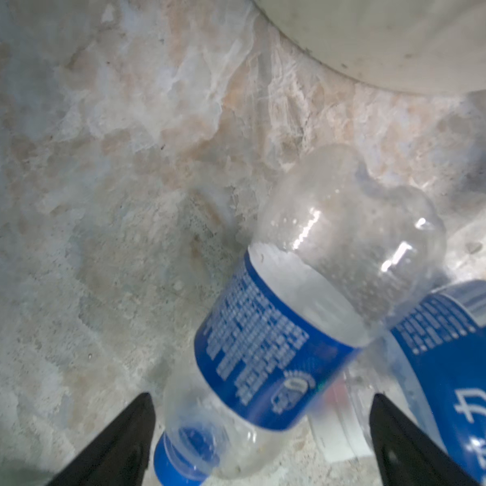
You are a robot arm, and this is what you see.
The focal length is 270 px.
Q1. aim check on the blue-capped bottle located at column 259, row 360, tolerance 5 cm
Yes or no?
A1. Yes.

